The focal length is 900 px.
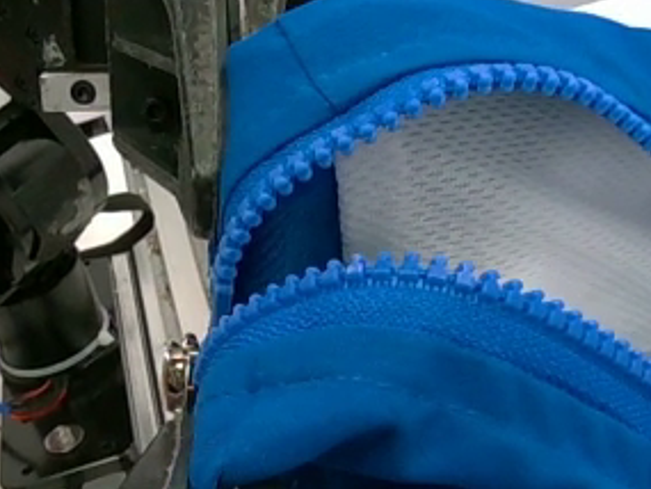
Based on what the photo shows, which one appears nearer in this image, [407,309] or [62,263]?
[407,309]

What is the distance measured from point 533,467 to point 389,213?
1.92 inches

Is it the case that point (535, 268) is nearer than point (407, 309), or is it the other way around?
point (407, 309)

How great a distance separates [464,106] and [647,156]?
0.04 metres

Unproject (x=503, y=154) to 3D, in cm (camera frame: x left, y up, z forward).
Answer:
(-2.9, 1.4, 15.2)

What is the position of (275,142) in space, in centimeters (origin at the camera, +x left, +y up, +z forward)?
(0.8, 1.5, 13.6)

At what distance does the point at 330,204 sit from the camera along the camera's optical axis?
148mm

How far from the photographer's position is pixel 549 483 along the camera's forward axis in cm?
11.7

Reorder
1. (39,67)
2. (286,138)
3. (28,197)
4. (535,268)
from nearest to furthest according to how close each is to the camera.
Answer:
1. (286,138)
2. (535,268)
3. (39,67)
4. (28,197)

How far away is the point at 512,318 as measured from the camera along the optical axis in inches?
4.73

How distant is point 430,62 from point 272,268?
0.04 metres

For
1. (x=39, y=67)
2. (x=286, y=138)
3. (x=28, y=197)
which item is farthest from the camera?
(x=28, y=197)

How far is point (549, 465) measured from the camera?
118mm

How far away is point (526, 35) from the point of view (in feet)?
0.48

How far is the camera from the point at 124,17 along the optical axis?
206 mm

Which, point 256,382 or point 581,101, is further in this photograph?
point 581,101

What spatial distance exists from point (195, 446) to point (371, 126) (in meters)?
0.05

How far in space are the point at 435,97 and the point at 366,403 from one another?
0.153 feet

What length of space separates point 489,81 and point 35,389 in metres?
0.39

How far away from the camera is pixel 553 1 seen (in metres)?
0.83

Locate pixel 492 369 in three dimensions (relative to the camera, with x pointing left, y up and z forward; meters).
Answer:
(-0.021, -0.016, 0.117)

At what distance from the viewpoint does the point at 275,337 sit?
0.385 feet

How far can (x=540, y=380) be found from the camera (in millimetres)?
121
